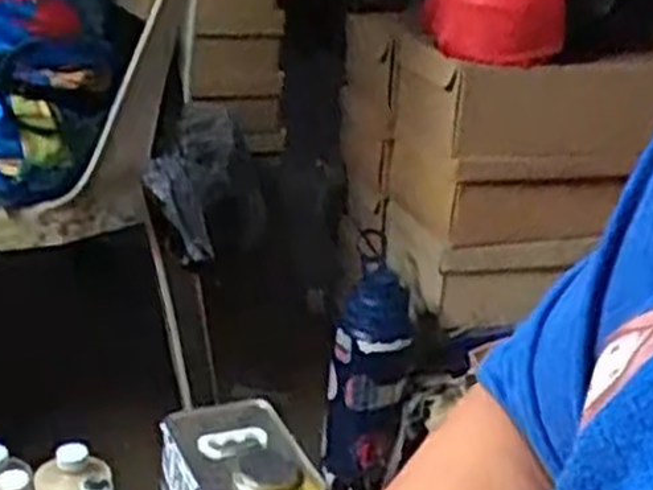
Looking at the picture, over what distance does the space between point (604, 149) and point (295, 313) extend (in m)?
0.754

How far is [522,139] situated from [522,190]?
59mm

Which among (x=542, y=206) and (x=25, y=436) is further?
(x=25, y=436)

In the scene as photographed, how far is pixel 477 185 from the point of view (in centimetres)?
113.1

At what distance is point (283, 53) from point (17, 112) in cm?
131.5

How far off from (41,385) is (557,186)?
2.346ft

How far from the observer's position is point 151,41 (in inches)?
36.37

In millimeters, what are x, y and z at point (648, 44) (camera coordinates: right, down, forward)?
(402, -250, 1265)

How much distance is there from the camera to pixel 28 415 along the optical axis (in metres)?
1.361

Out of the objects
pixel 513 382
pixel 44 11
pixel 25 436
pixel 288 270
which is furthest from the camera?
pixel 288 270

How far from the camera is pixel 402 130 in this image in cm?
120.3

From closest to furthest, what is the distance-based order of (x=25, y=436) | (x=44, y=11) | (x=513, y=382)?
(x=513, y=382) < (x=44, y=11) < (x=25, y=436)

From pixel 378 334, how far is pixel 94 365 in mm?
458

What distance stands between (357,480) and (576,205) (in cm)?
41.8

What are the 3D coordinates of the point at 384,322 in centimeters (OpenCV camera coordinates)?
(6.4, 8.7, 111.4)

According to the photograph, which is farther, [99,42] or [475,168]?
[475,168]

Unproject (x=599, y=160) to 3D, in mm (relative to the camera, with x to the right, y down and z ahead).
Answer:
(326, -101, 1204)

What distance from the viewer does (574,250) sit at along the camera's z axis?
122.3 cm

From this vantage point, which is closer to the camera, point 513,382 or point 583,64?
point 513,382

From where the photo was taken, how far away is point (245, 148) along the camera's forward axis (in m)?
2.048

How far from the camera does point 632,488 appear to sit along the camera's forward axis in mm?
199

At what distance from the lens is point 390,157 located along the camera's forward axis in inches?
49.31

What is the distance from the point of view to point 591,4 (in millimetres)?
1151
